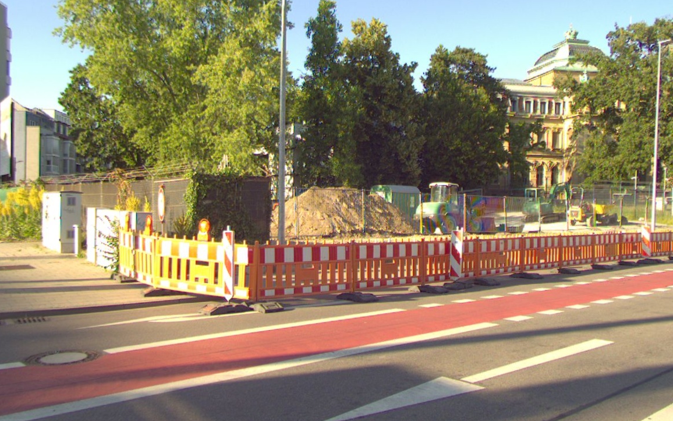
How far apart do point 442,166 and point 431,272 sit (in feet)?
124

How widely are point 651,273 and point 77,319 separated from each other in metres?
14.3

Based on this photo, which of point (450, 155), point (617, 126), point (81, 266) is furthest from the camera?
point (617, 126)

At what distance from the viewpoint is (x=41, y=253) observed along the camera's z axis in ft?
54.1

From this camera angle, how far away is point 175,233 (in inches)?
508

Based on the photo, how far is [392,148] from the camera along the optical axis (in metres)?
51.3

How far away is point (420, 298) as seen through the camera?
10897 millimetres

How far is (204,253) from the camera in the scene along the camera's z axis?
1014 cm

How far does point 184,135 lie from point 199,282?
29069mm

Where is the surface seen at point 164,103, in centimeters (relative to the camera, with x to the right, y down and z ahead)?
(-1392, -829, 4603)

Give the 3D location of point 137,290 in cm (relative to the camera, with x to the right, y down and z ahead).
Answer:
(-372, 145, 1060)

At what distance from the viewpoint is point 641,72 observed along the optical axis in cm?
7210

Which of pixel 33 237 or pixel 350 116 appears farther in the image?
pixel 350 116

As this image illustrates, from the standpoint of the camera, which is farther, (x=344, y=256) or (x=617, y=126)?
(x=617, y=126)

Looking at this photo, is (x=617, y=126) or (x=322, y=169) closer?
(x=322, y=169)

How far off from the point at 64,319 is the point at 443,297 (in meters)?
6.63

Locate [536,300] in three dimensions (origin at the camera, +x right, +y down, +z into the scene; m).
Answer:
(3.65, 1.59, 10.79)

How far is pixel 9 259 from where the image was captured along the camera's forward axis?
14.8 metres

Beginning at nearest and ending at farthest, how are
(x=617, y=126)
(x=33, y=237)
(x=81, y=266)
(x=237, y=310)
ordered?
(x=237, y=310) < (x=81, y=266) < (x=33, y=237) < (x=617, y=126)

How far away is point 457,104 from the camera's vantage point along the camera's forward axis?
53.2 metres

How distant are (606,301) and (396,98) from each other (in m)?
42.4

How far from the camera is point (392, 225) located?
25985 mm

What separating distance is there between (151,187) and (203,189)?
2911 millimetres
